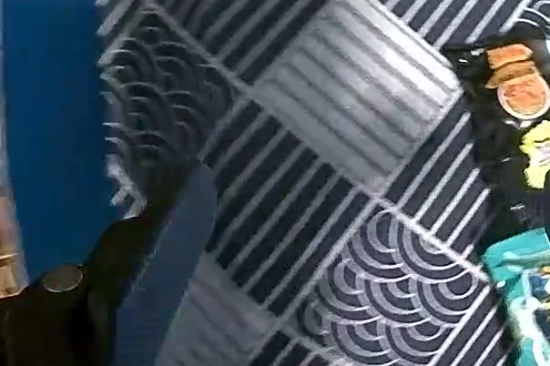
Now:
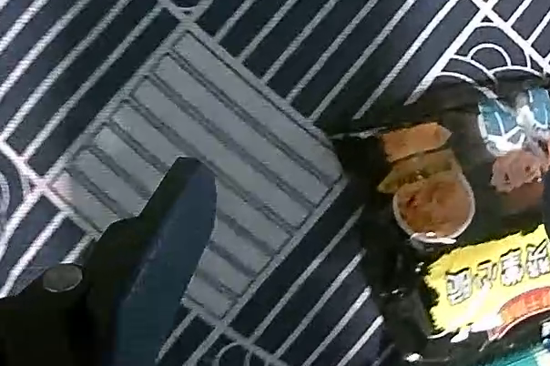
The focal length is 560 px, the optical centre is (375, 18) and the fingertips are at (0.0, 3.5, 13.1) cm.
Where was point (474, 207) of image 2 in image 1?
out of view
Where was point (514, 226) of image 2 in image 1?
out of view
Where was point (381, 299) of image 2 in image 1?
[490, 167]
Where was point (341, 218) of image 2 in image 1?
[459, 115]
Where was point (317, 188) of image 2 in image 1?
[441, 95]
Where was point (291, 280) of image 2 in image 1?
[426, 161]
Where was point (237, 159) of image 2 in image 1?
[387, 75]
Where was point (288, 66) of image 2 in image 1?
[420, 12]
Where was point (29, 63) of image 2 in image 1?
[237, 7]
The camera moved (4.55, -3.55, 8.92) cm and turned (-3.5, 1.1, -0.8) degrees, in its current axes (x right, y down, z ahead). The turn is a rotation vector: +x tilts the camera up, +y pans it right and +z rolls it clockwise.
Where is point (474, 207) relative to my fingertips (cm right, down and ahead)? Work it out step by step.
Match in image 1: out of view, so can't triangulate
Depth by eye ≈ 16.2 cm
Right of the camera ≈ 3.0 cm
Down from the camera ≈ 5.7 cm
Offset = (right, down, depth) − fingertips = (3.0, 5.7, 16.2) − (0.0, 3.5, 13.1) = (3.0, 2.2, 3.1) cm
Between the fingers? no
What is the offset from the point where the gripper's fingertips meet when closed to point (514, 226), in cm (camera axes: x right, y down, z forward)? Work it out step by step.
Match in image 1: out of view, so can't triangulate
Depth by eye ≈ 16.2 cm
Right of the camera ≈ 4.3 cm
Down from the camera ≈ 6.5 cm
Offset = (right, down, depth) − fingertips = (4.3, 6.5, 16.2) − (0.0, 3.5, 13.1) = (4.3, 3.0, 3.1) cm
Between the fingers? no
